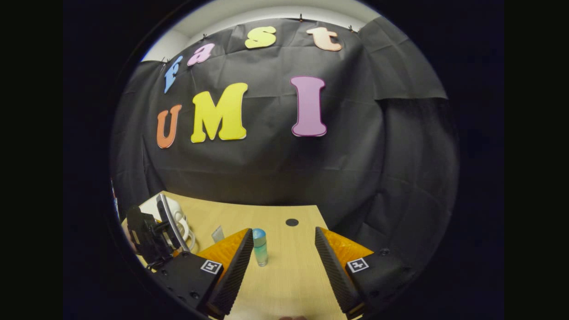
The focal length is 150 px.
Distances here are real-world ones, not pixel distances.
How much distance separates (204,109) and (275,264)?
881 millimetres

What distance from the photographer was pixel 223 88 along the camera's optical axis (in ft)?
2.265

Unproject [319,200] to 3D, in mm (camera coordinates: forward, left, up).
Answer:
(772, -192, -244)

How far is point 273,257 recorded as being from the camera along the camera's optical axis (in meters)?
0.401

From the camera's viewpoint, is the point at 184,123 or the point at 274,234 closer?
the point at 274,234

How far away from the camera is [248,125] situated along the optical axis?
717mm

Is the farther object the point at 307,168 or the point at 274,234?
the point at 307,168

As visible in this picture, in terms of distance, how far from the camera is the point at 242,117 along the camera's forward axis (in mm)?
712

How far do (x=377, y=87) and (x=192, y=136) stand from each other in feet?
3.634

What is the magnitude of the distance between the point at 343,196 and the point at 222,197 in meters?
0.683

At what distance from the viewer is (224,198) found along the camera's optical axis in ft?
2.594

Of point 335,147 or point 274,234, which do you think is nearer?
point 274,234

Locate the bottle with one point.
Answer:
(260, 247)

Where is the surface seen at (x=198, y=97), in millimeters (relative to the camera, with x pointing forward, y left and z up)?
(702, 484, 428)

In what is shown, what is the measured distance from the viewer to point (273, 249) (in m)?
0.442

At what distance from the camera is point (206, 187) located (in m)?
0.784

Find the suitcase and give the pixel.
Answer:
(173, 213)

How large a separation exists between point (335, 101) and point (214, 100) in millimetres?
630

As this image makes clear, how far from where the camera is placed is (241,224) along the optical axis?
1.946ft
